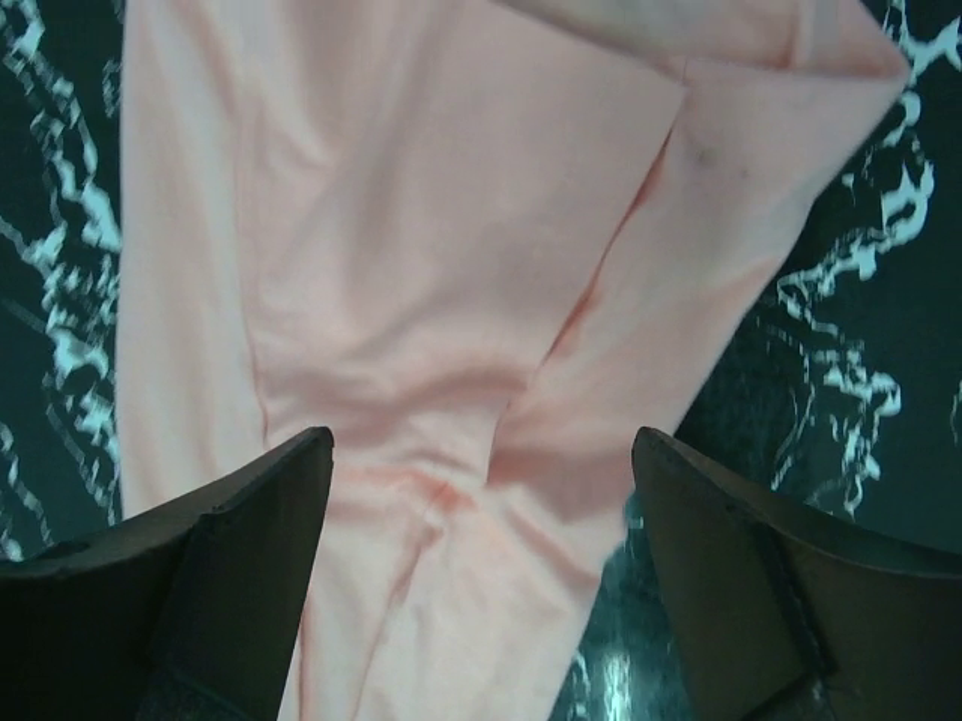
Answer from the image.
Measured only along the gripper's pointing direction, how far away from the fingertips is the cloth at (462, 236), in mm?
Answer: 110
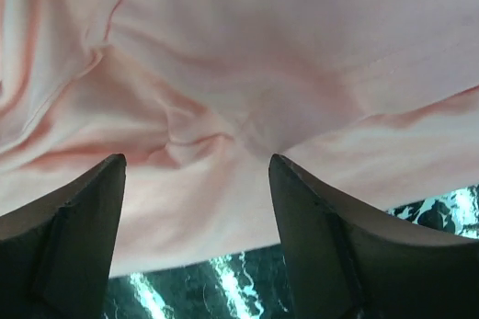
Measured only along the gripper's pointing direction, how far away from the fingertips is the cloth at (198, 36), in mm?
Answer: 49
